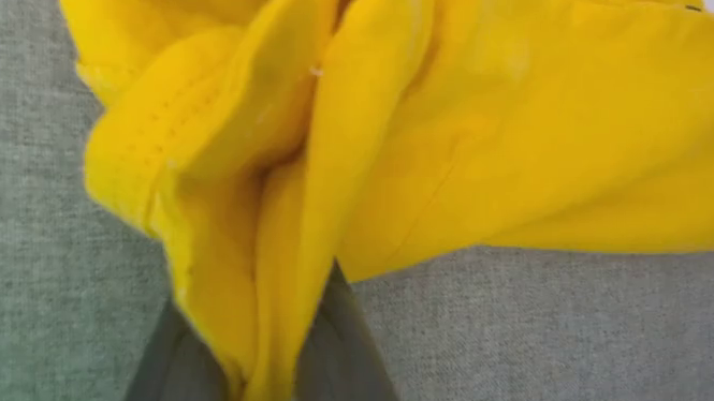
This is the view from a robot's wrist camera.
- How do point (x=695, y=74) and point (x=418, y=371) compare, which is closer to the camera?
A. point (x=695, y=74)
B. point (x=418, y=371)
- B
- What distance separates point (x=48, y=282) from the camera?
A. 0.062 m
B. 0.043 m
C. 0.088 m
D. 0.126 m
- C
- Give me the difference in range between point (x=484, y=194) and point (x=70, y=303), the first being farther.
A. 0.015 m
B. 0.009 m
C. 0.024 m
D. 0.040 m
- D
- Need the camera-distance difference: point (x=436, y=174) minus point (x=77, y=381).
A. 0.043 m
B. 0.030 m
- B
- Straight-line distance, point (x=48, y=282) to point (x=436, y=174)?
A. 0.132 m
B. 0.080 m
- B
